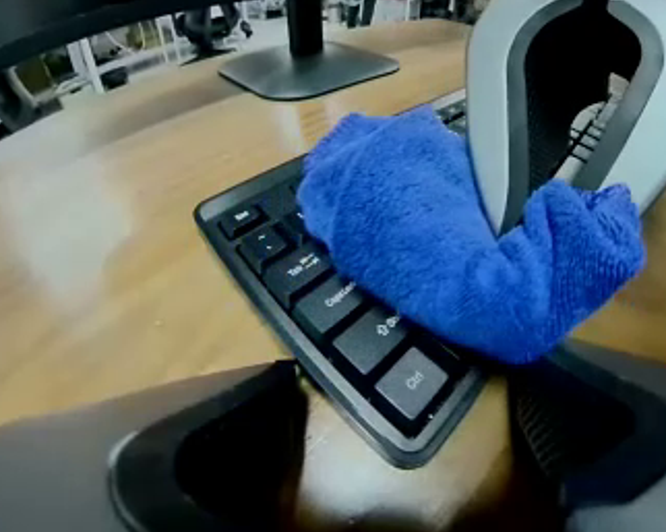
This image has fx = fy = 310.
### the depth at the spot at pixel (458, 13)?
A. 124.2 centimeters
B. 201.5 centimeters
B.

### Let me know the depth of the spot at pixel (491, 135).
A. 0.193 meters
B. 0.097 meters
B.

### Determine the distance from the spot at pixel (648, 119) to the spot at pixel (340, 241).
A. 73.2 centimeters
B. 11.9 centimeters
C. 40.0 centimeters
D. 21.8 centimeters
B.

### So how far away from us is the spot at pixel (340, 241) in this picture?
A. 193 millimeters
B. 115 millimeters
B.

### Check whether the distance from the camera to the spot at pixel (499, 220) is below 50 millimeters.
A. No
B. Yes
A.

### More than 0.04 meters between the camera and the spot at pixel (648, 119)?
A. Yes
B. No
A.

